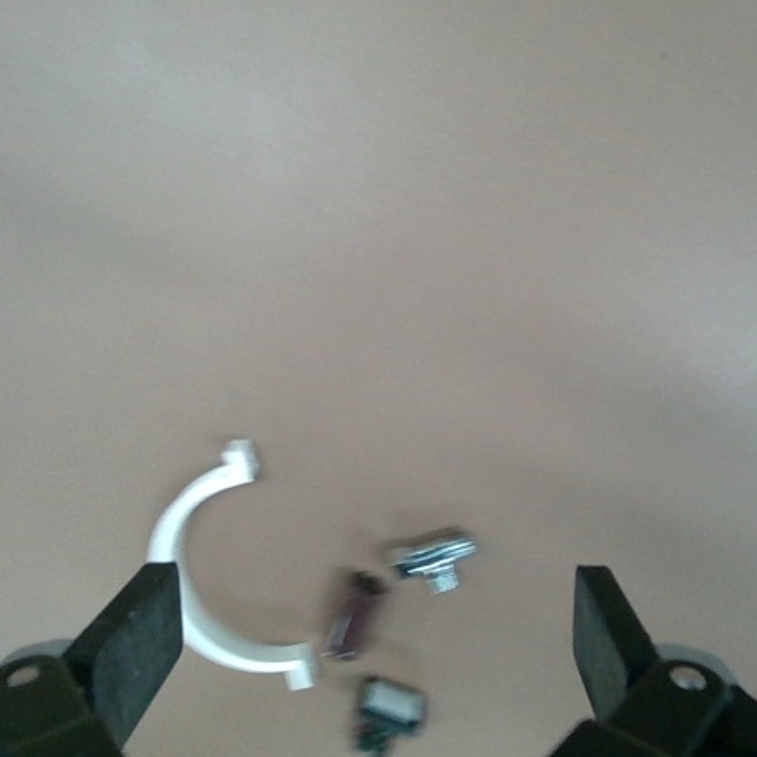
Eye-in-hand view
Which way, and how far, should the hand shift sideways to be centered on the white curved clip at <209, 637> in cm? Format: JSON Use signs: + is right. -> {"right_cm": -15.4}
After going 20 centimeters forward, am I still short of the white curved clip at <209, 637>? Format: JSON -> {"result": true}
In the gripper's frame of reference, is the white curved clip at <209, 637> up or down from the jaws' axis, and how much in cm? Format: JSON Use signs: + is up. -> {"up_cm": -19.1}
